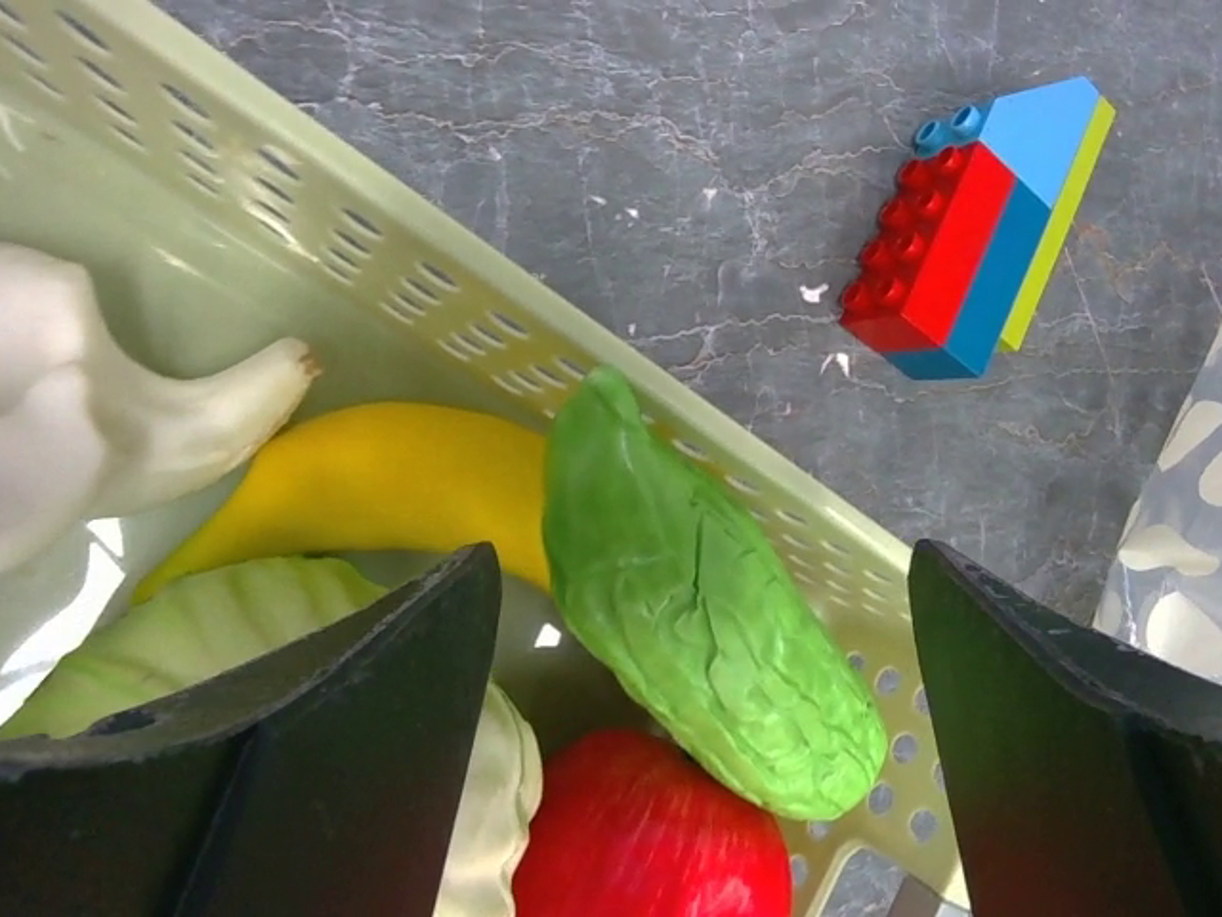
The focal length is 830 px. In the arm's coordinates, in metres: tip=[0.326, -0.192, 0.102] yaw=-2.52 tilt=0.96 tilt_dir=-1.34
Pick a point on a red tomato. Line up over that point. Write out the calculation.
Red tomato: at (652, 845)
Where the gripper would land: (693, 561)
Offset right in the picture ≈ 0.001 m
Offset up in the picture ≈ -0.064 m
Picture right, in the arm's axes = (cos(yaw), sin(yaw)) = (cos(-2.52), sin(-2.52)) = (-0.813, -0.582)
Picture up, in the arm's axes = (-sin(yaw), cos(yaw)) = (0.582, -0.813)
Move = offset right × picture right + offset up × picture up = 0.001 × (-0.813, -0.582) + (-0.064) × (0.582, -0.813) = (-0.038, 0.051) m
Goal = tip + move = (0.326, -0.192) + (-0.038, 0.051) = (0.288, -0.141) m
Length of the move = √((-0.038)² + 0.051²) = 0.064 m
Lined up before moving (within 0.02 m)? 0.064 ≥ 0.02, so no
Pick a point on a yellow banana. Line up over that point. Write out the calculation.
Yellow banana: at (394, 476)
Where the gripper would land: (693, 561)
Offset right in the picture ≈ -0.045 m
Offset up in the picture ≈ 0.015 m
Picture right, in the arm's axes = (cos(yaw), sin(yaw)) = (cos(-2.52), sin(-2.52)) = (-0.813, -0.582)
Picture up, in the arm's axes = (-sin(yaw), cos(yaw)) = (0.582, -0.813)
Move = offset right × picture right + offset up × picture up = -0.045 × (-0.813, -0.582) + 0.015 × (0.582, -0.813) = (0.045, 0.014) m
Goal = tip + move = (0.326, -0.192) + (0.045, 0.014) = (0.371, -0.178) m
Length of the move = √(0.045² + 0.014²) = 0.047 m
Lined up before moving (within 0.02 m)? 0.047 ≥ 0.02, so no
